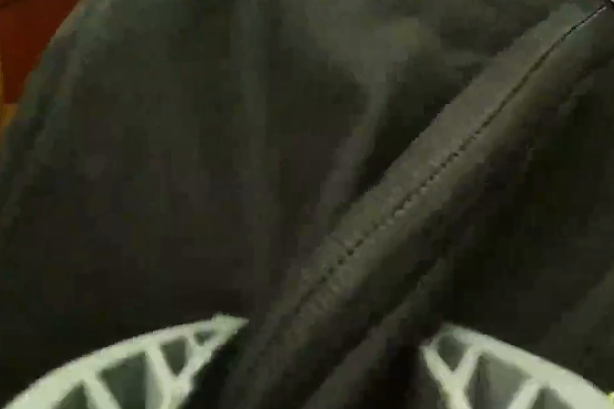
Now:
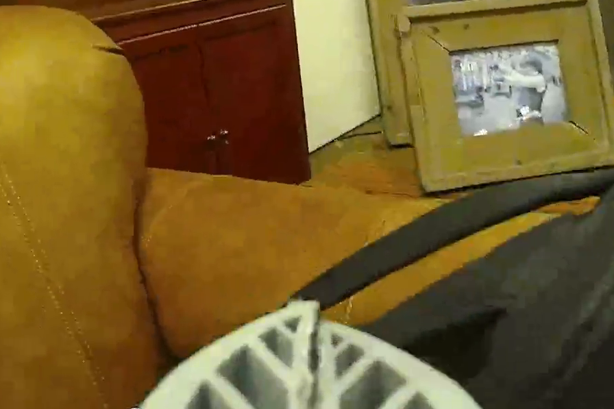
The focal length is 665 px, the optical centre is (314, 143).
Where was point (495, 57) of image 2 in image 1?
out of view
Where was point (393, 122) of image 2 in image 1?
hidden
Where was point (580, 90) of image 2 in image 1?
out of view
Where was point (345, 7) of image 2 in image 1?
out of view
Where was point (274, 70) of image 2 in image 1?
hidden
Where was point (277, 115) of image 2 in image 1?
hidden
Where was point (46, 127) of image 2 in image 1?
out of view
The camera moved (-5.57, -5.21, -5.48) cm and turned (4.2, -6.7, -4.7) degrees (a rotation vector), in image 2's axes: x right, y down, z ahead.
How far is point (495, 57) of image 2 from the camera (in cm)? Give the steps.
In image 1: out of view, so can't triangulate
Depth by eye ≈ 91.7 cm
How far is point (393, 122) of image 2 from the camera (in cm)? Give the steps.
In image 1: hidden, so can't triangulate
Depth by eye ≈ 102.3 cm
